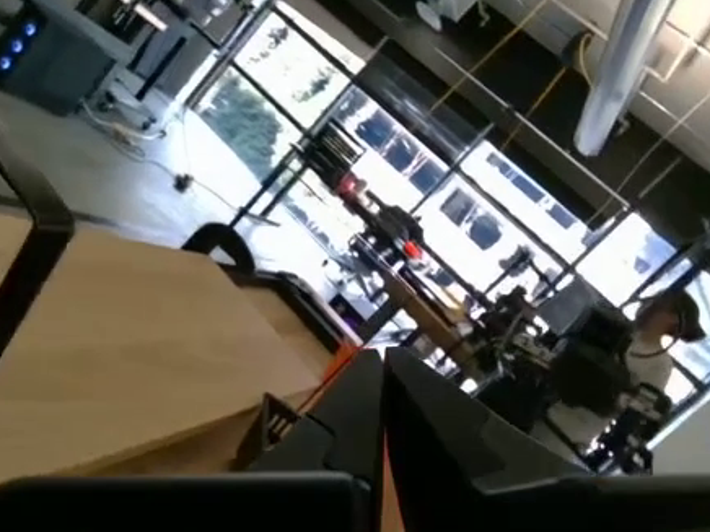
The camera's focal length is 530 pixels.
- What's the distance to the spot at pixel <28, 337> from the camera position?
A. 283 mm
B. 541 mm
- A
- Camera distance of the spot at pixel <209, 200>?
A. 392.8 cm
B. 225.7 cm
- A
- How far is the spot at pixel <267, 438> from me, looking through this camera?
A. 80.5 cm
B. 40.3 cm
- B
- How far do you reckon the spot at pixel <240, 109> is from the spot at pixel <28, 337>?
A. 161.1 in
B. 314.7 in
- A
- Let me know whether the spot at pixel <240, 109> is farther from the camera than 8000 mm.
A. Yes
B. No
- B
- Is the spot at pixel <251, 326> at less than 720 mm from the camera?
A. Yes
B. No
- A
